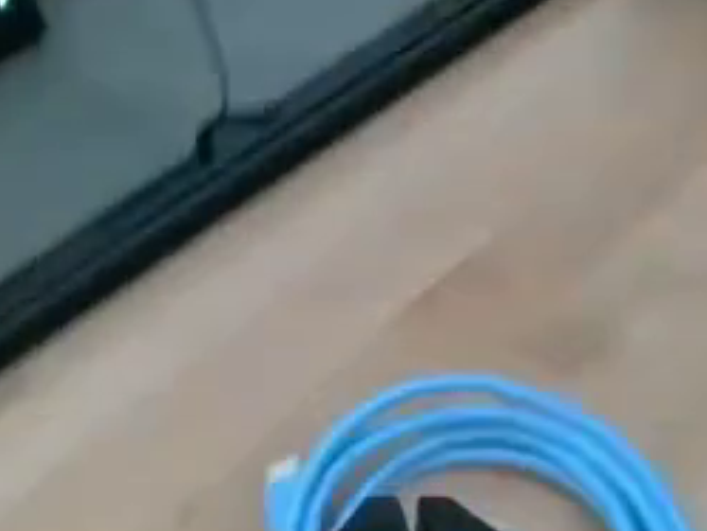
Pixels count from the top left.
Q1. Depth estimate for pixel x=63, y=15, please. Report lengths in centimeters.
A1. Maybe 249.7 cm.

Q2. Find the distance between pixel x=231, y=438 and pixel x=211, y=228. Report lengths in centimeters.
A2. It's about 13.3 cm.

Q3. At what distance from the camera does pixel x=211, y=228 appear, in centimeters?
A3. Estimated at 46.4 cm.

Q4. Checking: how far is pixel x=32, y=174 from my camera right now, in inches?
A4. I'd estimate 79.4 in.

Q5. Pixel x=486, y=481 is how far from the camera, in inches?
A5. 13.2 in or so.

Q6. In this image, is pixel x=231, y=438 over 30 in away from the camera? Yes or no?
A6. No.

